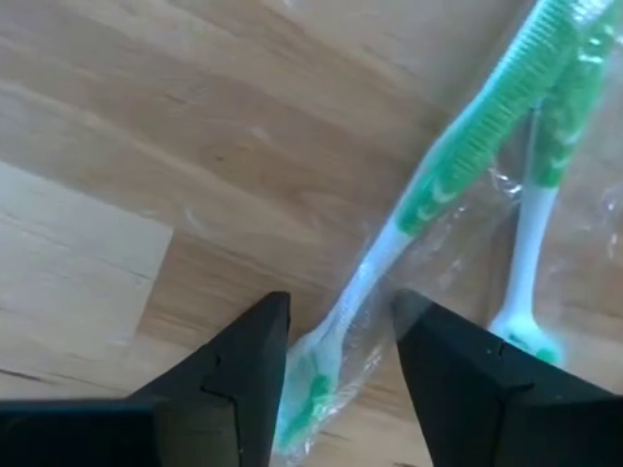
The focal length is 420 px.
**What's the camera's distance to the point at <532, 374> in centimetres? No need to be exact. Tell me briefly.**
6 centimeters, roughly.

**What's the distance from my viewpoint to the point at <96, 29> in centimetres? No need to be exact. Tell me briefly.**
Estimated at 7 centimeters.

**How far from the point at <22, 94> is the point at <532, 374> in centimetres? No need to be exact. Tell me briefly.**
Roughly 10 centimeters.

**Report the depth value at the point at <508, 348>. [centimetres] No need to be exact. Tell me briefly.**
Roughly 7 centimeters from the viewpoint.

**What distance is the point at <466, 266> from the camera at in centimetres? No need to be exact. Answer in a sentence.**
The camera is 11 centimeters from the point at <466, 266>.

